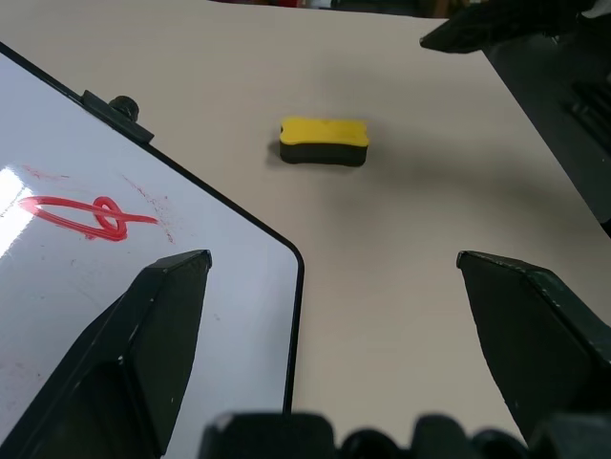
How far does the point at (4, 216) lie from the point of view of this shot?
Roughly 11.8 cm.
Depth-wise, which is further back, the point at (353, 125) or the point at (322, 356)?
The point at (353, 125).
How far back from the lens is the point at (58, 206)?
Roughly 13.3 cm.
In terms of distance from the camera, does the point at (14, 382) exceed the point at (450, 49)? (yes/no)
No.
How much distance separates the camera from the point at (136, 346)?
Roughly 6.1 cm.
